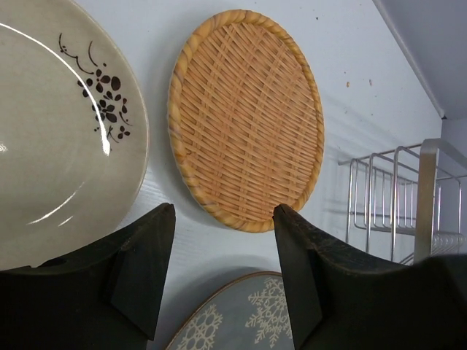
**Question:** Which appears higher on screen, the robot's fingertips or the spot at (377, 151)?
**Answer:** the spot at (377, 151)

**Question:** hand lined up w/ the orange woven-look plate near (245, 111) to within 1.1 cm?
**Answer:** no

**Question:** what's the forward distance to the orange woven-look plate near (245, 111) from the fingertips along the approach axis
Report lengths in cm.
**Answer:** 11 cm

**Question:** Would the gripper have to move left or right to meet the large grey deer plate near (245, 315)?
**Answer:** right

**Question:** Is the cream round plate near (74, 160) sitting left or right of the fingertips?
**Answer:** left

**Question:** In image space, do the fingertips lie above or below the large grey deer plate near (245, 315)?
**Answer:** above

